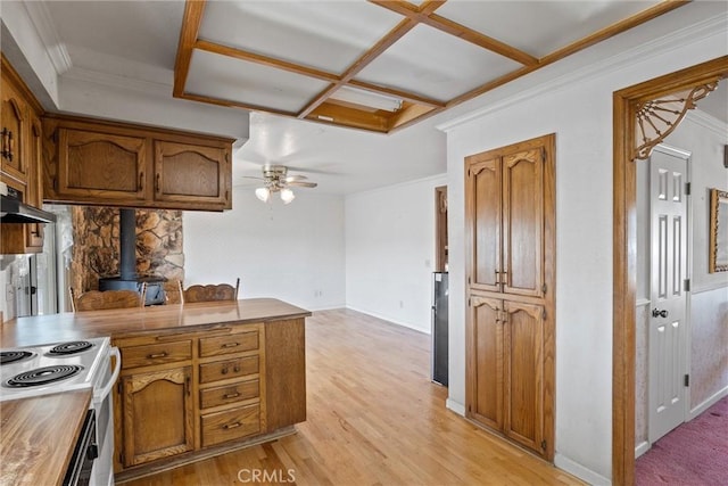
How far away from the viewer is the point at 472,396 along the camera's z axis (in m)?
2.89

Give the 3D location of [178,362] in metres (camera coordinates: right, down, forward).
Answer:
(-1.14, 0.73, 2.29)

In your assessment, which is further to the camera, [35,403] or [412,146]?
[412,146]

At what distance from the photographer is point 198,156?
2.71 m

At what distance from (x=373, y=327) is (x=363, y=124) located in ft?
13.0

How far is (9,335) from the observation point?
2080 mm

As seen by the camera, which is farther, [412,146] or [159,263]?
[159,263]

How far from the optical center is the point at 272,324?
103 inches

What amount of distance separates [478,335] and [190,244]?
531 cm

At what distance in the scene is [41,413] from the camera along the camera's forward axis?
3.90ft

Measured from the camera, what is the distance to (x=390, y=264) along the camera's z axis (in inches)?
262

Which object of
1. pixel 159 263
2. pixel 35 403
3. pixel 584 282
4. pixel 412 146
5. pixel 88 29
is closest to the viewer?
pixel 35 403

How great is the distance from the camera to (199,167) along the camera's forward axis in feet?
8.93

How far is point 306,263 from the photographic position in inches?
298

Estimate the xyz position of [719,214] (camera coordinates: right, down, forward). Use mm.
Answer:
(2948, -236, 3102)

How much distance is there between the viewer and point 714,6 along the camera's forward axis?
5.04 feet

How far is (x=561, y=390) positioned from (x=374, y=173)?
3.76 m

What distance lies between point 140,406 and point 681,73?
338 centimetres

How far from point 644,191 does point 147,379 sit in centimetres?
328

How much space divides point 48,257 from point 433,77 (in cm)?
434

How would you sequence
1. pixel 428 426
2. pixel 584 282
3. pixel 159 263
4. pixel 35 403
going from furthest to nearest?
pixel 159 263 → pixel 428 426 → pixel 584 282 → pixel 35 403

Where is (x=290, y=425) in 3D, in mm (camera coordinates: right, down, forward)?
(-530, 1314, 2699)

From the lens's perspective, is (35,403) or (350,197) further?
(350,197)
